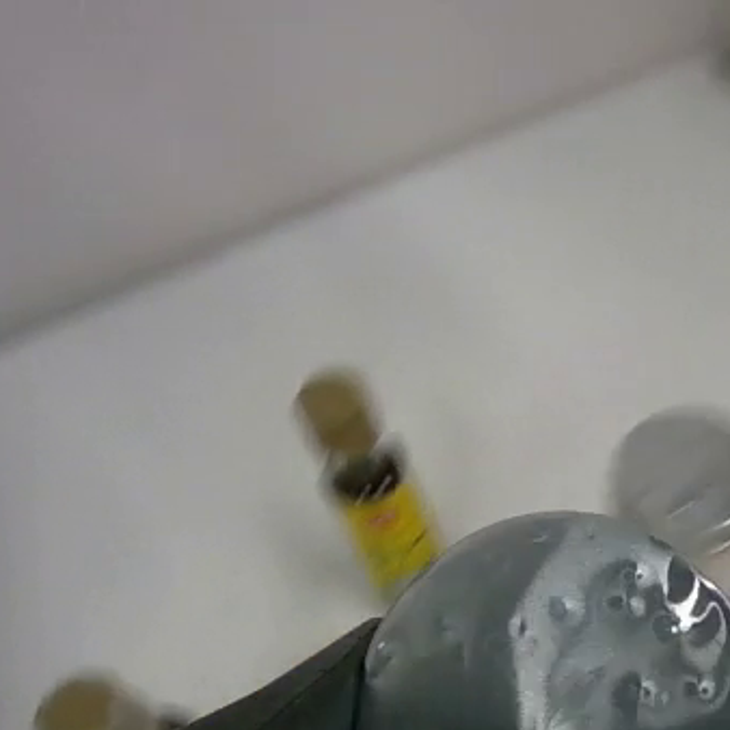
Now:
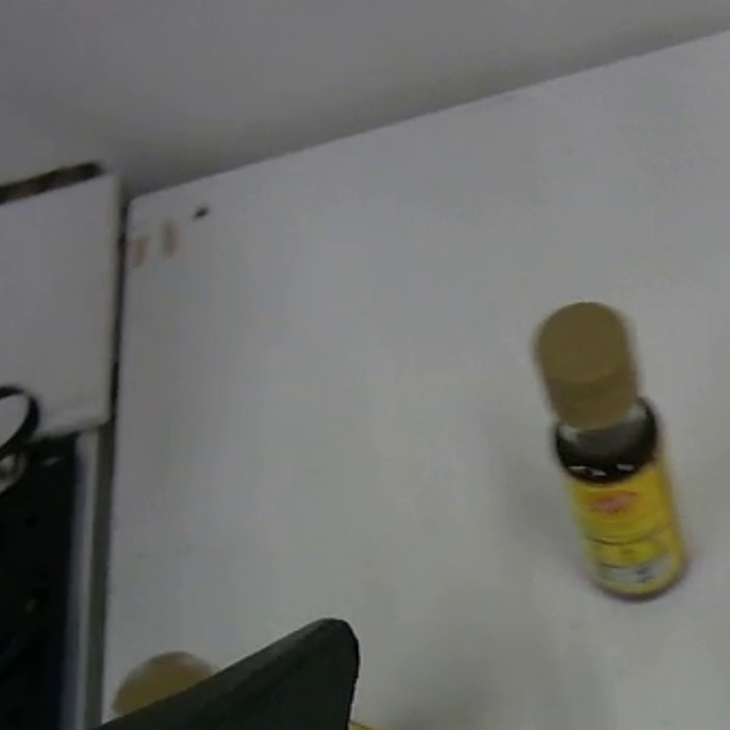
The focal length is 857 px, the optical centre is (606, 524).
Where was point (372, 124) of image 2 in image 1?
[84, 303]
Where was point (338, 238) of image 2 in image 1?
[79, 401]
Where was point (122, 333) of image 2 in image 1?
out of view
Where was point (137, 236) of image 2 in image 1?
out of view
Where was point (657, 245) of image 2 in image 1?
[366, 348]
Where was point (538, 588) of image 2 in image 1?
[342, 623]
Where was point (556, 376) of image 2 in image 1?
[320, 420]
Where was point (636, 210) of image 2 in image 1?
[341, 326]
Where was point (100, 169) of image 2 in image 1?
out of view
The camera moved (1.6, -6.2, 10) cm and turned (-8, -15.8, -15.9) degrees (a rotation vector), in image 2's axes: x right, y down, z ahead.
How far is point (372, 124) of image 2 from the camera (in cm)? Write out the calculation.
In image 1: (84, 303)
Lens distortion: too large to triangulate
Depth: about 52.7 cm
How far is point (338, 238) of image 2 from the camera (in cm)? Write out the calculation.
In image 1: (79, 401)
Lens distortion: too large to triangulate
Depth: about 48.0 cm
